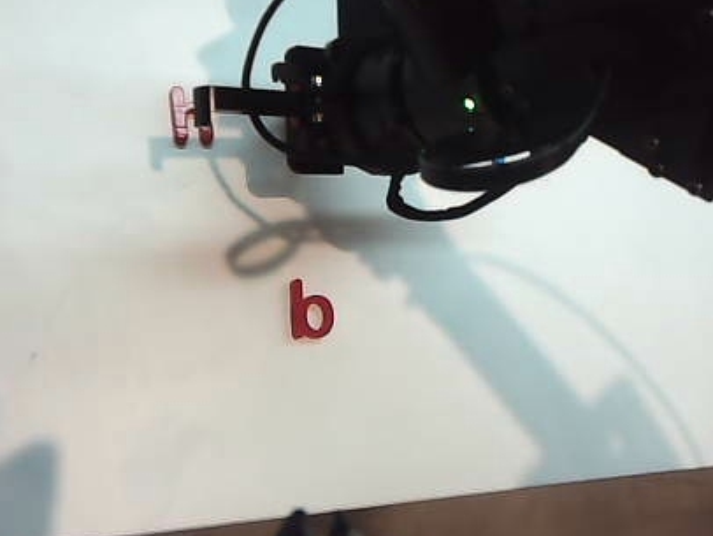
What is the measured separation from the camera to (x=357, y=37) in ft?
1.12

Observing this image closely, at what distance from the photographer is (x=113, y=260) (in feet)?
1.32

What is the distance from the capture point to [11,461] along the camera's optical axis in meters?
0.37

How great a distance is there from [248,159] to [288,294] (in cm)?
7.9

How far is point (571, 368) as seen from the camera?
1.595 ft

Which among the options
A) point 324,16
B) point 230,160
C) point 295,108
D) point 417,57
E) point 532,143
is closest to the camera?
point 532,143

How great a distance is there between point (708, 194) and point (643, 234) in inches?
13.01

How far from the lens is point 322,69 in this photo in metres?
0.36

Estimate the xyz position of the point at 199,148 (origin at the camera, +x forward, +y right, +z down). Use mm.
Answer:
(432, -85, -65)

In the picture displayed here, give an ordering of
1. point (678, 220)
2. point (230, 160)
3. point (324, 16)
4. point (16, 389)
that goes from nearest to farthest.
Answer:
point (16, 389) → point (230, 160) → point (324, 16) → point (678, 220)

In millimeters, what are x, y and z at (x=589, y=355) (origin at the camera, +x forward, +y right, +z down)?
(493, 144, 54)

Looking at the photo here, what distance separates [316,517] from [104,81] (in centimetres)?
24.9

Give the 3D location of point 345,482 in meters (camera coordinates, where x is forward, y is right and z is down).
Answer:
(0.420, -0.006, 0.110)

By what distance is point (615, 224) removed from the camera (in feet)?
1.72

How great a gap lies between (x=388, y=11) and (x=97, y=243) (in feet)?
0.68

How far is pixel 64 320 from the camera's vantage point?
389 millimetres

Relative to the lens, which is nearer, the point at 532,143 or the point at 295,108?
the point at 532,143

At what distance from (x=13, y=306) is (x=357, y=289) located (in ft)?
0.57

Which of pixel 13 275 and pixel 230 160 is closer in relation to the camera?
pixel 13 275

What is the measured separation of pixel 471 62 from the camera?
0.849 feet

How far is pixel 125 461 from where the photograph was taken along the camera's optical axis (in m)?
0.39

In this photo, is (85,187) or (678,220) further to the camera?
(678,220)

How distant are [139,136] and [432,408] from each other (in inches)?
8.52
